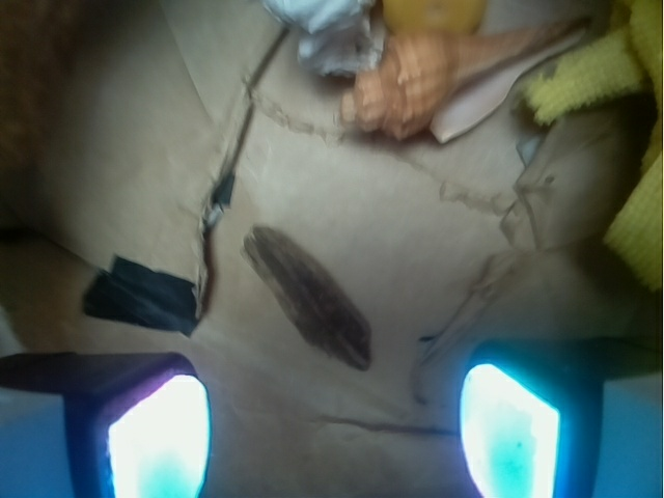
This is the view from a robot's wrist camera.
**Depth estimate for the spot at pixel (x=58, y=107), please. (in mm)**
148

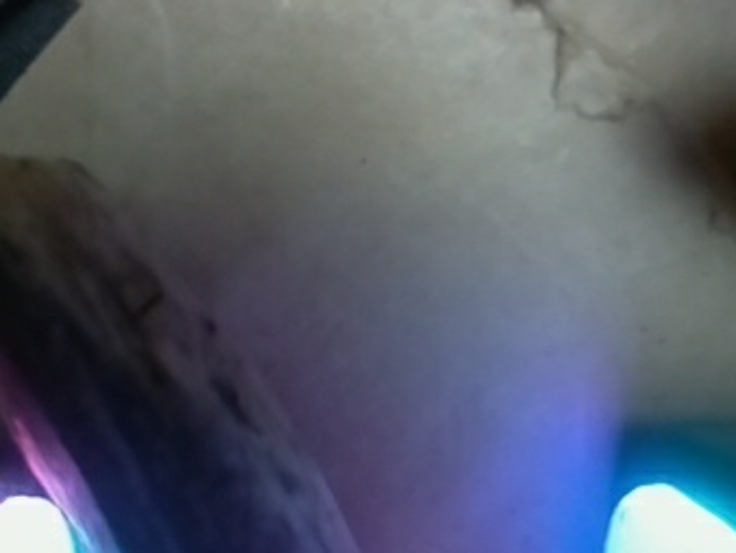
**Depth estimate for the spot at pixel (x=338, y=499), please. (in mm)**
62

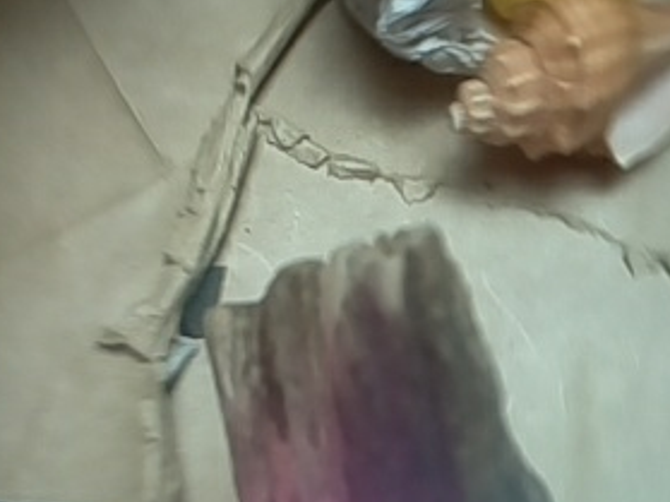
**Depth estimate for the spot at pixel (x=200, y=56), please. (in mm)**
167

